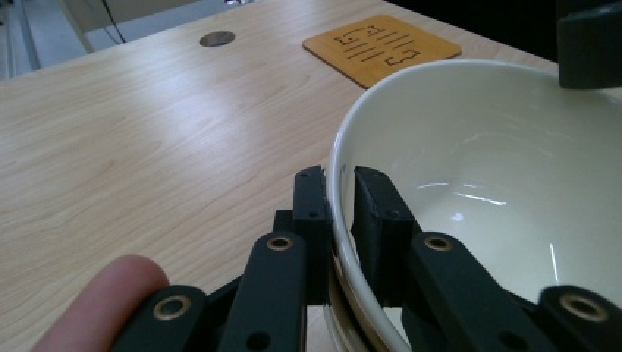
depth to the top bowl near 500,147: 7 inches.
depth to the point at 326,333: 7 inches.
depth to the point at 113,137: 12 inches.
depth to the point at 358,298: 3 inches.
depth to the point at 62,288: 8 inches.
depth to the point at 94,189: 10 inches.
